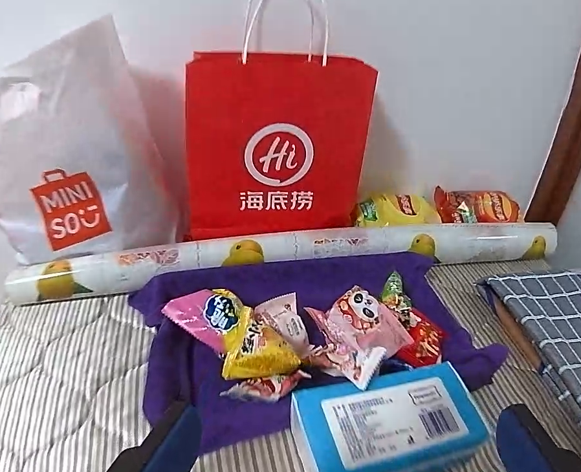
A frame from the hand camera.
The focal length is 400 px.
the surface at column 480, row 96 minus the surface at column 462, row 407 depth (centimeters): 31.2
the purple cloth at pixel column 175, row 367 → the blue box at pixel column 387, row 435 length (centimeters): 21.4
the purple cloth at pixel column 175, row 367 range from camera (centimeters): 36.8
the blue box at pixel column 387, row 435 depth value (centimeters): 27.4
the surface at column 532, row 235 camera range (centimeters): 59.4
